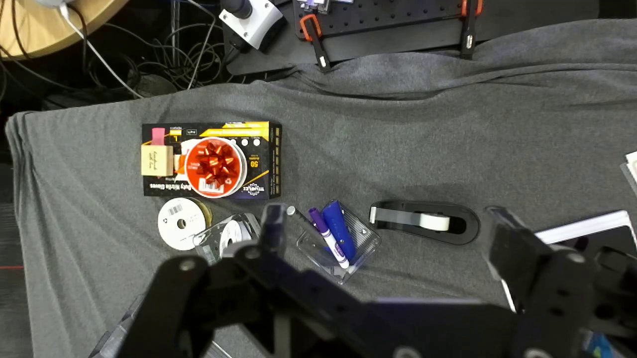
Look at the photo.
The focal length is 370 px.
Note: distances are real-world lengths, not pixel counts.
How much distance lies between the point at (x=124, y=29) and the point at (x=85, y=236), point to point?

1047 millimetres

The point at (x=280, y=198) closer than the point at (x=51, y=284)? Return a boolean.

true

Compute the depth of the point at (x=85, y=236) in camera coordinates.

750 millimetres

